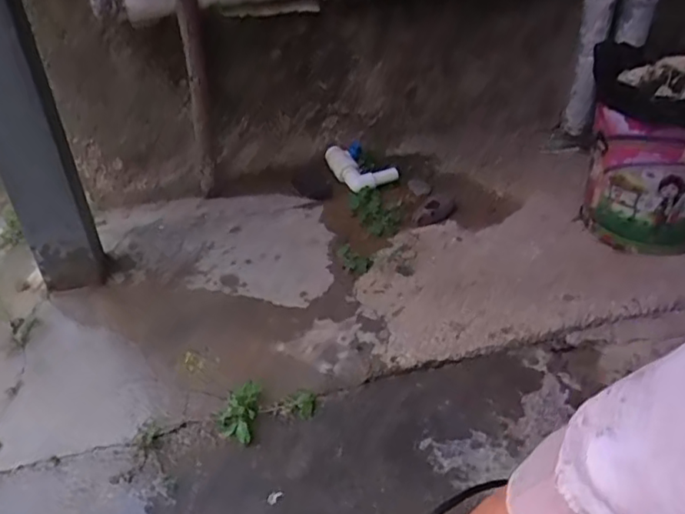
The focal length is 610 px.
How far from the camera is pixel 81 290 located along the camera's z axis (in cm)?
92.2

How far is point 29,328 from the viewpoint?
2.803 feet

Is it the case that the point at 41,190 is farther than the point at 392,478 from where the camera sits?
Yes

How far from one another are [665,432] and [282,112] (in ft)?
3.561

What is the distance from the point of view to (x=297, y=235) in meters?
1.088

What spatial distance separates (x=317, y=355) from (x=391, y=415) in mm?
138

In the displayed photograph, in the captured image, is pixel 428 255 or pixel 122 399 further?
pixel 428 255

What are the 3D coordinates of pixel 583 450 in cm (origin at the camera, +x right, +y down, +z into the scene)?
(11.0, 8.8, 27.5)

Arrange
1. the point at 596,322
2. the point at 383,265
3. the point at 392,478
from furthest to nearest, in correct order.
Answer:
the point at 383,265, the point at 596,322, the point at 392,478

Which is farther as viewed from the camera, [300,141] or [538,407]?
[300,141]

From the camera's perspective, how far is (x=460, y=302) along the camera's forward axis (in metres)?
0.918

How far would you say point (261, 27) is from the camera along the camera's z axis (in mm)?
1096

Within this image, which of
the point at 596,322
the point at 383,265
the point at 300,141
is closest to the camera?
the point at 596,322

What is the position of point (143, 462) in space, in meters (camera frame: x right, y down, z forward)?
(-0.238, 0.245, 0.726)

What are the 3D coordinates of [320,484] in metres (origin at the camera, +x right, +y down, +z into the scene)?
(-0.026, 0.260, 0.695)

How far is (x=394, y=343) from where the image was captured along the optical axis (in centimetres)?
85.2

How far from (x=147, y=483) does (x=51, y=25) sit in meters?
0.772

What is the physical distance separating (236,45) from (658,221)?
0.788 meters

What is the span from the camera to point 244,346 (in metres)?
0.850

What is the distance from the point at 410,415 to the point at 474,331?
17.1 cm

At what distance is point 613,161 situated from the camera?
0.954 metres

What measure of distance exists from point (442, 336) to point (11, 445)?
57.4 cm

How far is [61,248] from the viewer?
86.1 cm
